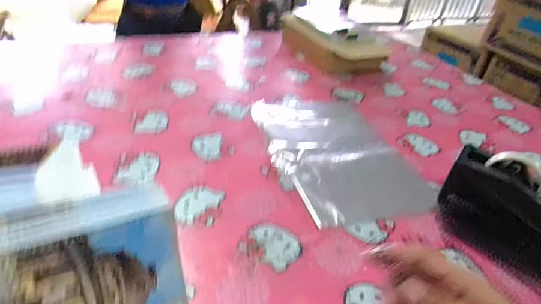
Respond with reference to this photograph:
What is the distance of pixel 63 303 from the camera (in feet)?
1.188

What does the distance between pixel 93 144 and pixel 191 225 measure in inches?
10.71

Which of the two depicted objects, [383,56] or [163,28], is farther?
[163,28]

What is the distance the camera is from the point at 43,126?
0.728 meters

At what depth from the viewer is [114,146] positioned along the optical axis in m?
0.683

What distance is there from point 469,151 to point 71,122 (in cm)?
71.6

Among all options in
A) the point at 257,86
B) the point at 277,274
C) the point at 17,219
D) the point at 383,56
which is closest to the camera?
the point at 17,219

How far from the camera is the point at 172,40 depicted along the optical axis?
1179 millimetres

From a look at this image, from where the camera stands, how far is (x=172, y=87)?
2.956ft

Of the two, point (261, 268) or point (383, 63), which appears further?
point (383, 63)

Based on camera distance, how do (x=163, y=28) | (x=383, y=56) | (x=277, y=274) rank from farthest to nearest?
(x=163, y=28)
(x=383, y=56)
(x=277, y=274)

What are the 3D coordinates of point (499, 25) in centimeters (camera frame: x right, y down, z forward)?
(112.8, -62.3, 185.4)

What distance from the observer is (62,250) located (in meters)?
0.347

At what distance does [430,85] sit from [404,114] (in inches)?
7.77

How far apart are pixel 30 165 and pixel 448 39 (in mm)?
2248

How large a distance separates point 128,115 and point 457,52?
1.929 m

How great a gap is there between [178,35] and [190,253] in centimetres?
88.9

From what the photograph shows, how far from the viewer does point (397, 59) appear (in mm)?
1292

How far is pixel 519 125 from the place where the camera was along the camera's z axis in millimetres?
902

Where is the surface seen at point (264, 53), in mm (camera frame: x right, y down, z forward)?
(-18, -302, 1150)

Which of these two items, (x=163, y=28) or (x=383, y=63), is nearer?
(x=383, y=63)

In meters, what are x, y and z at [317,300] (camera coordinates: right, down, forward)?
(0.059, 0.185, 0.472)

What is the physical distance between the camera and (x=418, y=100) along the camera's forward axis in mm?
974
